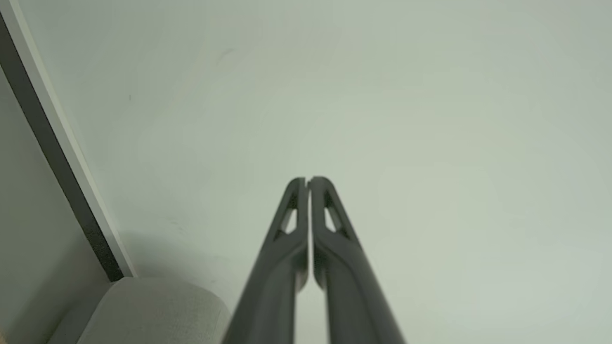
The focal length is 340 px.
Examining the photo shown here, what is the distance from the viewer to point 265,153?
2.071 ft

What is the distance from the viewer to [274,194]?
0.688 meters

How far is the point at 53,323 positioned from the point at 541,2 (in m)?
1.011

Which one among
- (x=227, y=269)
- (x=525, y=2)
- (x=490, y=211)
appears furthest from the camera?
(x=227, y=269)

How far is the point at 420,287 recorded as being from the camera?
0.854 metres

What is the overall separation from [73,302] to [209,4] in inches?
26.64

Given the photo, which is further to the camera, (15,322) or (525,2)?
(15,322)

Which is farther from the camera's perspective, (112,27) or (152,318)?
(152,318)

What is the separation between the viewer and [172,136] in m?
0.612

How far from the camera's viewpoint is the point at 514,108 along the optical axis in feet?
1.878

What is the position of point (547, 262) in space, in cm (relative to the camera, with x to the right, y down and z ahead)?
(55.8, 20.9, 79.1)

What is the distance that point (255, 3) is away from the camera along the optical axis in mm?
480

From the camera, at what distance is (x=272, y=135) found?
0.608 m

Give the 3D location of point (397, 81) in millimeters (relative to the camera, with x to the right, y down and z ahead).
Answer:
(147, -147, 548)

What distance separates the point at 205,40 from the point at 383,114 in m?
0.311

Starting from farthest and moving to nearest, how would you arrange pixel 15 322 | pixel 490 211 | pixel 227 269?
pixel 227 269 > pixel 490 211 > pixel 15 322

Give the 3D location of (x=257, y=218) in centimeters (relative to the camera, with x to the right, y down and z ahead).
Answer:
(-10.3, 9.9, 72.7)

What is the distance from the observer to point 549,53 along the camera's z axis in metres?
0.518

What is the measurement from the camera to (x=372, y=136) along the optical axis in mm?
608

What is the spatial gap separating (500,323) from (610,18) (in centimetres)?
79.3

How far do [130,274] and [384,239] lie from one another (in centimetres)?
61.0

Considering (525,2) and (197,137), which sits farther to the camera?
(197,137)

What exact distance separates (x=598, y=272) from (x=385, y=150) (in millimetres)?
648
